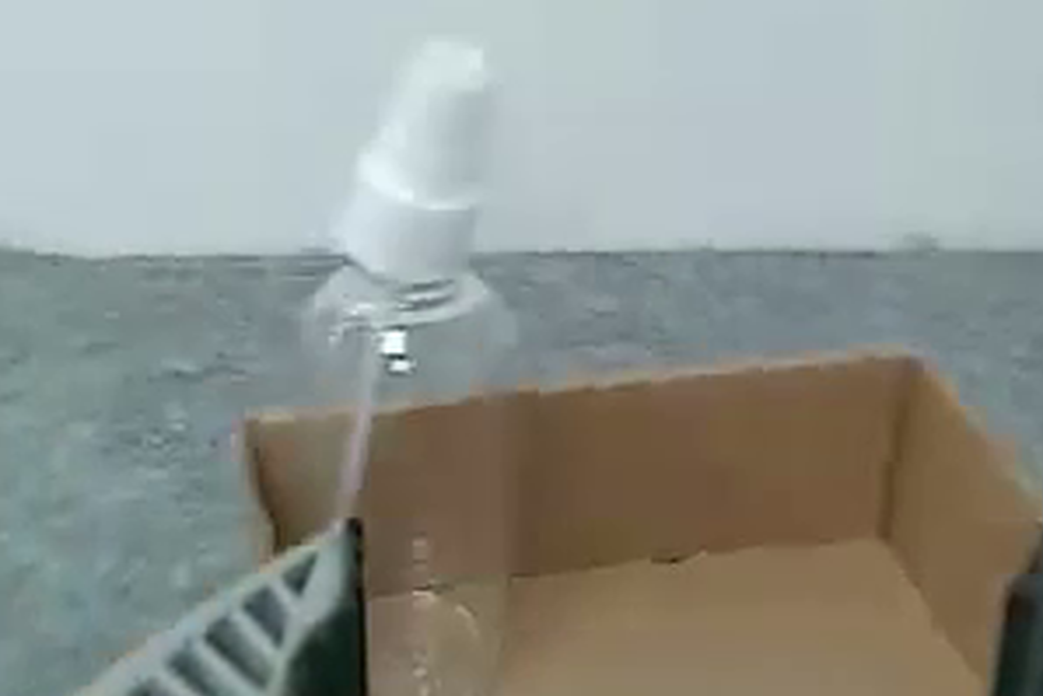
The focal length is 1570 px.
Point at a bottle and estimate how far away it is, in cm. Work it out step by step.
Location: (404, 330)
Edges: (313, 382), (498, 382)
Span in pixels = 498 - 313 = 185 px
Physical span ≈ 3.6 cm
Depth = focal length × physical span / span in pixels = 1570 × 3.6 / 185 = 30.6 cm
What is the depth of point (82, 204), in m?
0.489
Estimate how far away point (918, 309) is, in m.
0.494
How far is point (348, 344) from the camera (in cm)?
29.4
